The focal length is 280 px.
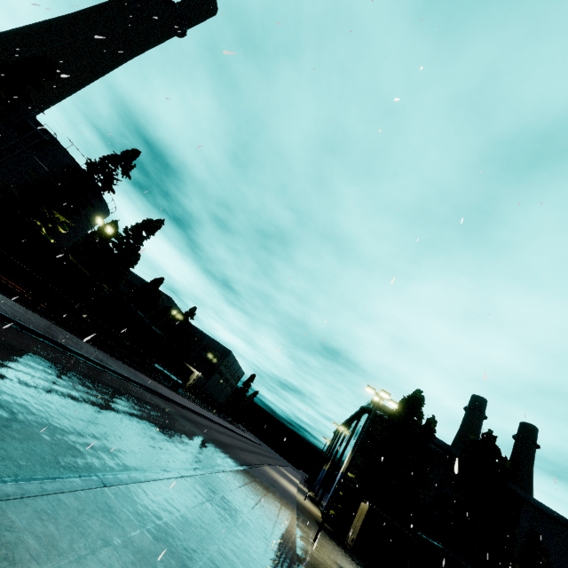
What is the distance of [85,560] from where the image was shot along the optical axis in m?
4.16

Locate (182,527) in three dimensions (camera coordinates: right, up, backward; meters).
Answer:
(-2.53, -6.07, -7.07)

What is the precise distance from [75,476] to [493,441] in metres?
30.2

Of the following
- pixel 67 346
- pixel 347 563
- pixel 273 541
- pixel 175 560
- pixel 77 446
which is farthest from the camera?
pixel 347 563

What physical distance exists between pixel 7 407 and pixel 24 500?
3.92m

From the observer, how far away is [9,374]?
888 centimetres

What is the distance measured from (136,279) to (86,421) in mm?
75276

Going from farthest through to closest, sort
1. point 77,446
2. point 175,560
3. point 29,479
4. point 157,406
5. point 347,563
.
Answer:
point 157,406
point 347,563
point 77,446
point 175,560
point 29,479

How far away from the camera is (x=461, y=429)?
46094mm

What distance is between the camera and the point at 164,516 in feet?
22.7

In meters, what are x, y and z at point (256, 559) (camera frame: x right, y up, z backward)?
(-0.83, -8.20, -8.45)

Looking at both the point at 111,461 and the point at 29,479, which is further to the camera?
the point at 111,461

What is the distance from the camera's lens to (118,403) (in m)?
15.1

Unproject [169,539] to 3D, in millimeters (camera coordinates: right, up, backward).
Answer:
(-2506, -5563, -6191)

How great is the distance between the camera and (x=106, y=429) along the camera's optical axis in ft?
34.4

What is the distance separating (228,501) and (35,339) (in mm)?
12823

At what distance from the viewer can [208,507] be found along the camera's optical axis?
9.59 meters

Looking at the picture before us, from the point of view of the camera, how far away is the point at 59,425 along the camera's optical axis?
26.6 ft

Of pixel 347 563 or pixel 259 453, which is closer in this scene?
pixel 347 563

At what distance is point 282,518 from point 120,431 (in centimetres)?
1105

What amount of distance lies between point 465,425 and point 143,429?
51.1 metres

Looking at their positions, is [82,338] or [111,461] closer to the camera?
[111,461]

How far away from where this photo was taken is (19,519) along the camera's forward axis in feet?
13.1
